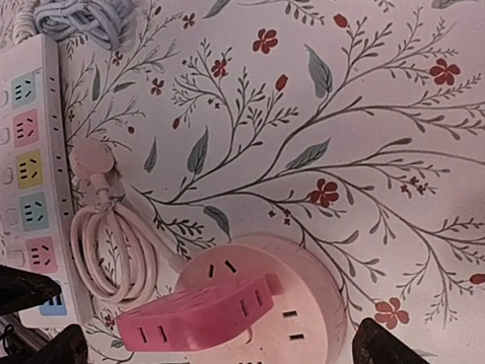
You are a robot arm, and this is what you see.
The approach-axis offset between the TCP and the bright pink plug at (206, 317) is 2.4 centimeters.
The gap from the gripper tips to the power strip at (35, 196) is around 26.8 centimeters.
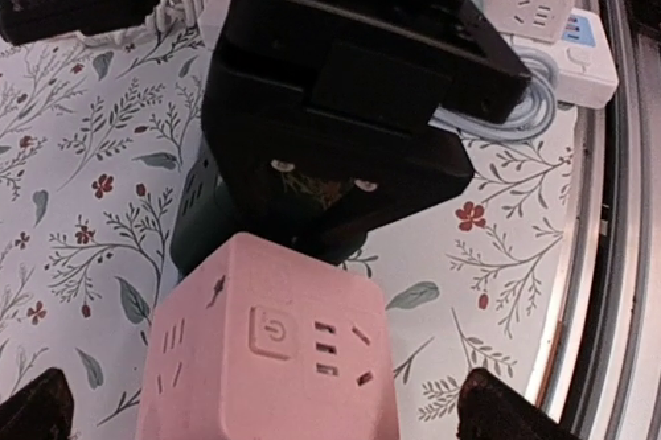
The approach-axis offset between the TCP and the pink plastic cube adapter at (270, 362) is 1.1 centimeters.
